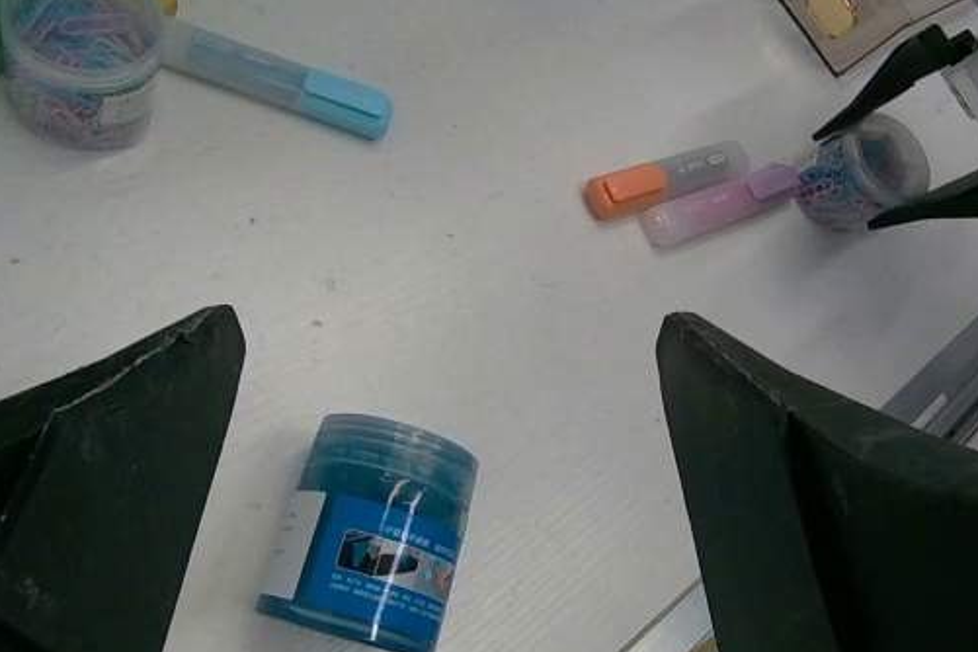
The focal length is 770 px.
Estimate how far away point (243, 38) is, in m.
0.381
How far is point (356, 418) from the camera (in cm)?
27.8
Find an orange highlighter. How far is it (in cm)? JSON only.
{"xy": [619, 194], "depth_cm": 41.1}
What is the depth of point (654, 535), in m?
0.358
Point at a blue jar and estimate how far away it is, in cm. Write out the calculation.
Location: (364, 557)
Edges: (343, 637), (402, 424)
Size in pixels = √((402 - 343)² + (637 - 424)²) = 221 px
Physical size ≈ 7.0 cm
Distance = focal length · physical size / size in pixels = 770 · 7.0 / 221 = 24.4 cm
